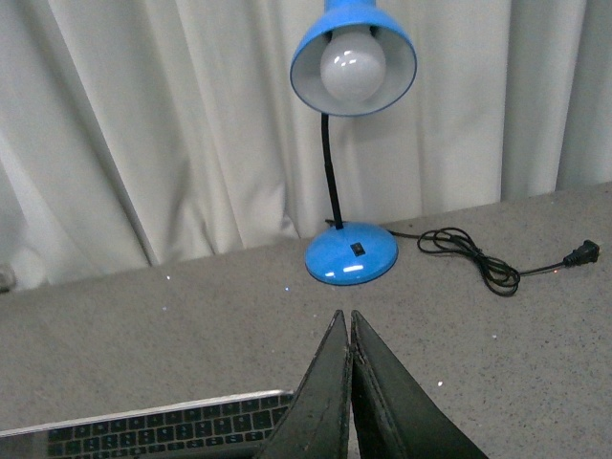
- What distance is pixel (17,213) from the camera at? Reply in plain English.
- About 63.8 centimeters.
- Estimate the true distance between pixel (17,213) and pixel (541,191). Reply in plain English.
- Somewhere around 87.4 centimeters.
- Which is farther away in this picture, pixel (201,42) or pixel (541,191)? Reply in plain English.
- Probably pixel (541,191).
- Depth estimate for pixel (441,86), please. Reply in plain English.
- That's 53.8 centimeters.
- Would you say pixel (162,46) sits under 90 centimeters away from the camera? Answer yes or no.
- Yes
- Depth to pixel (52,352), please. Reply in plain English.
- Looks like 54.0 centimeters.
